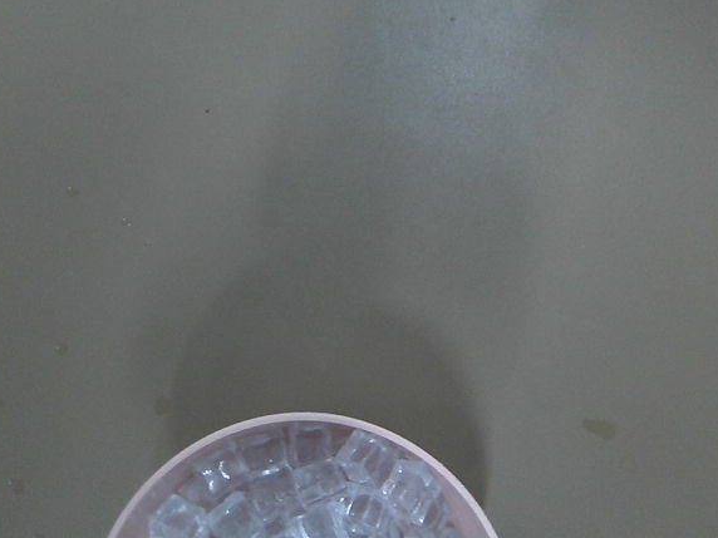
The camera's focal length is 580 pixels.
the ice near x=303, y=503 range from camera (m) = 0.31
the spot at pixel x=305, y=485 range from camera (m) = 0.31
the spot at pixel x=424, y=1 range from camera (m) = 0.39
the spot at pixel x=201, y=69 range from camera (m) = 0.38
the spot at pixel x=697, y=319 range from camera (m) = 0.37
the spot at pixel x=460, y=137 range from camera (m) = 0.38
